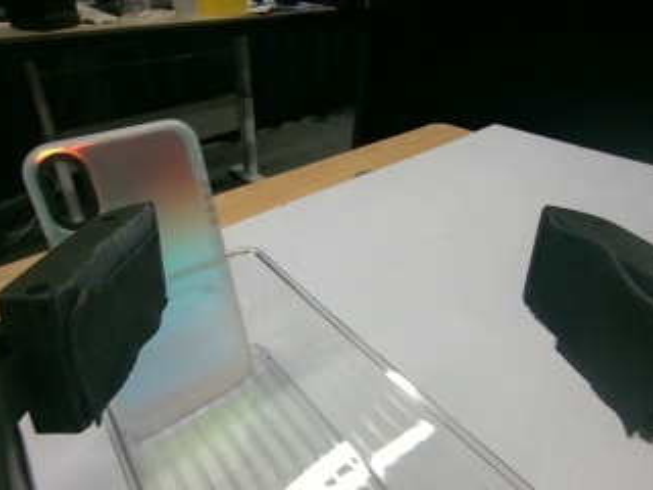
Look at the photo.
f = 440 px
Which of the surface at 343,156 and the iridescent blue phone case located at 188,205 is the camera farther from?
the surface at 343,156
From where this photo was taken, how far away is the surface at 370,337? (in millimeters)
292 millimeters
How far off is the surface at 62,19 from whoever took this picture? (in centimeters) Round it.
96 centimeters
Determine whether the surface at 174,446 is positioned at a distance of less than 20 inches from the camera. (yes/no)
yes
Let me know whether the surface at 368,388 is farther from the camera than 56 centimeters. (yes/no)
no
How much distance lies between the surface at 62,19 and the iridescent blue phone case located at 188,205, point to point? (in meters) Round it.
1.04 meters
